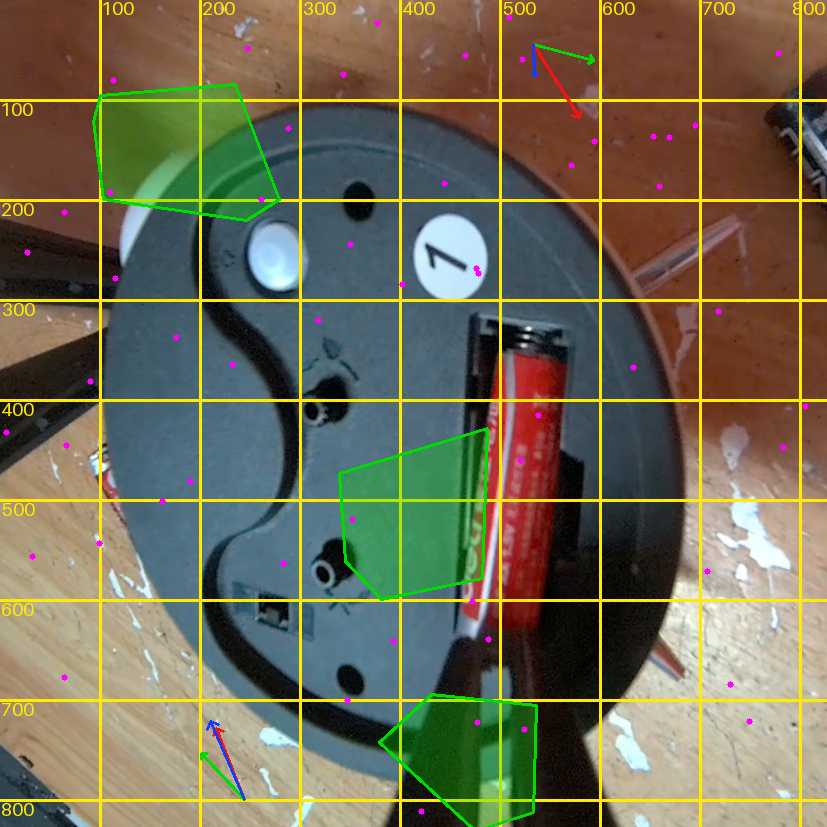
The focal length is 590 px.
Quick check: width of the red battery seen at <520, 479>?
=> Roughly 13 mm
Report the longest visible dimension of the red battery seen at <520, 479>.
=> Roughly 41 mm
